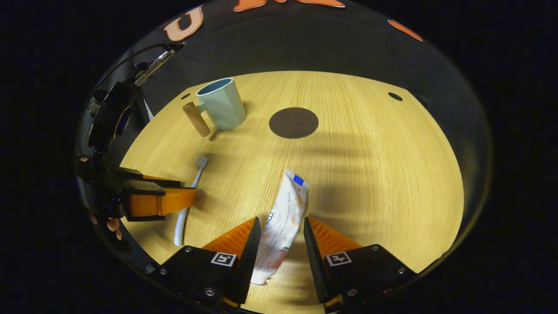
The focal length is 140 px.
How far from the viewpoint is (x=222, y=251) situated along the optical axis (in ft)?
0.253

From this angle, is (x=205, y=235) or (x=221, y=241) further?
(x=205, y=235)

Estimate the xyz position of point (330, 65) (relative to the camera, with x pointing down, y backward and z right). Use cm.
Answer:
(-38.0, -35.3, 17.5)

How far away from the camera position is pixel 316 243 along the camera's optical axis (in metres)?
0.092

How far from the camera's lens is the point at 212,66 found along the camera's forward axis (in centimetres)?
41.5

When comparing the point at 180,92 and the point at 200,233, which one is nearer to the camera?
the point at 200,233

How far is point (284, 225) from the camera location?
5.91 inches

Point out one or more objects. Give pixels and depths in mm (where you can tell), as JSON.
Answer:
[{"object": "round wooden handle", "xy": [196, 120], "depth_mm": 207}, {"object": "white printed toothpaste tube", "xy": [283, 218]}, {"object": "dark brown round coaster", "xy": [294, 123], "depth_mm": 260}]

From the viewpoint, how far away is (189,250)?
0.061m

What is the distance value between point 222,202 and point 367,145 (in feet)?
0.867

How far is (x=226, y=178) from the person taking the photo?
8.42 inches

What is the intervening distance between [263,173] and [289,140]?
80 millimetres

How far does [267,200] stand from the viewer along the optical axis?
18.5 cm

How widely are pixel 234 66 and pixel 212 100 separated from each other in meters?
0.393

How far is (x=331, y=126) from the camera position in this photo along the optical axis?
9.64 inches

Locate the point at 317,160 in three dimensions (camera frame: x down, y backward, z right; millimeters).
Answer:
(-1, -210, 57)

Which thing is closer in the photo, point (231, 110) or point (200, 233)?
point (200, 233)

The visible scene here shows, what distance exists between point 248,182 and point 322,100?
26.8cm
